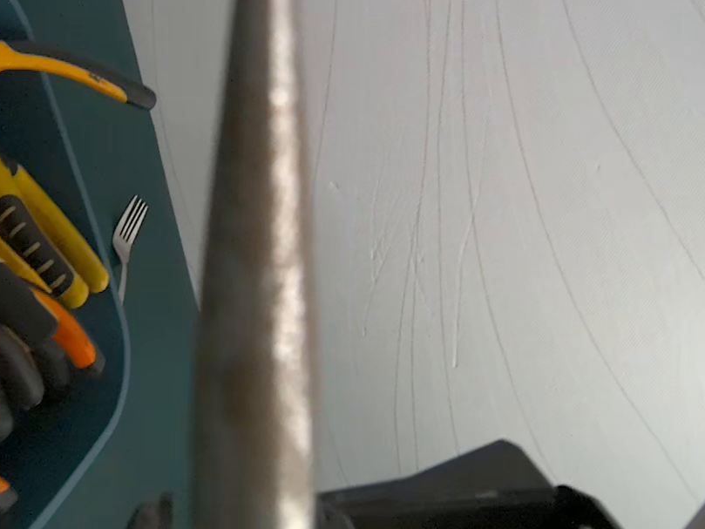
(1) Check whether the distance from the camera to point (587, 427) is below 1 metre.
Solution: yes
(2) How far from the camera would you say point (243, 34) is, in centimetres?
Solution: That's 7.5 centimetres.
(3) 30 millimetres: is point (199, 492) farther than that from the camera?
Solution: yes
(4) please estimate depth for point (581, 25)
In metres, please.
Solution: The depth is 0.530 metres.
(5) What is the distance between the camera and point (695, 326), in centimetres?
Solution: Depth: 56.9 centimetres.
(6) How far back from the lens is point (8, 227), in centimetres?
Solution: I'd estimate 24.2 centimetres.
